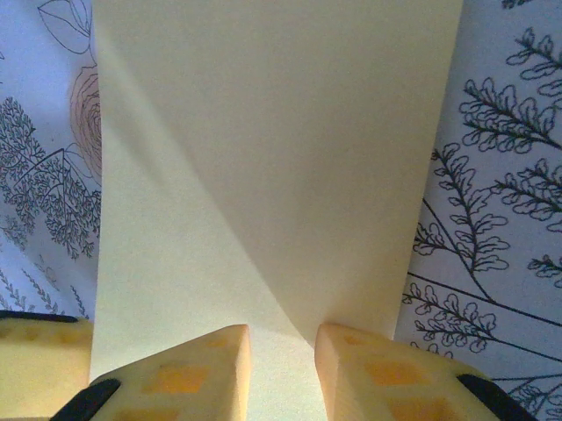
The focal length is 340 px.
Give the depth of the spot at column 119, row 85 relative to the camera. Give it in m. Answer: It's about 0.102 metres away.
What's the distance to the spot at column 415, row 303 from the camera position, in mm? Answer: Roughly 77 millimetres from the viewpoint.
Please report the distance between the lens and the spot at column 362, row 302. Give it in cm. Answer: Roughly 8.3 centimetres.
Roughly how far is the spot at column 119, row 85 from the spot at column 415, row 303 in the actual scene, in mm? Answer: About 101 millimetres.
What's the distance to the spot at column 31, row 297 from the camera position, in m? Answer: Its depth is about 0.178 metres.
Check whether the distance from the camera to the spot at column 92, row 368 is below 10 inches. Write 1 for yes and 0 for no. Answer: 1
